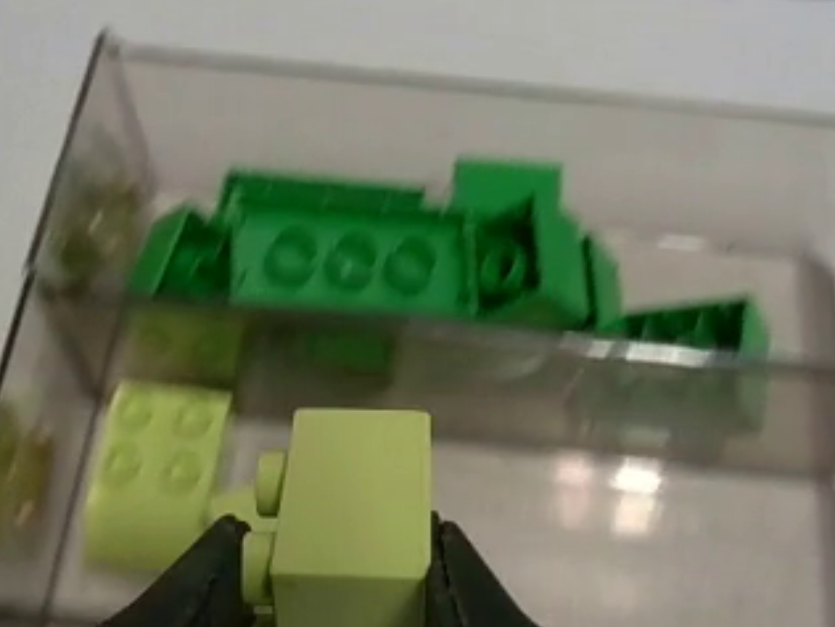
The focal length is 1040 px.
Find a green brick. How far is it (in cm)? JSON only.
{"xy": [162, 435], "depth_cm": 27.8}
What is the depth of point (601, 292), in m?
0.286
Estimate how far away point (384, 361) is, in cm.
26.4
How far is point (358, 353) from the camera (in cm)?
26.1
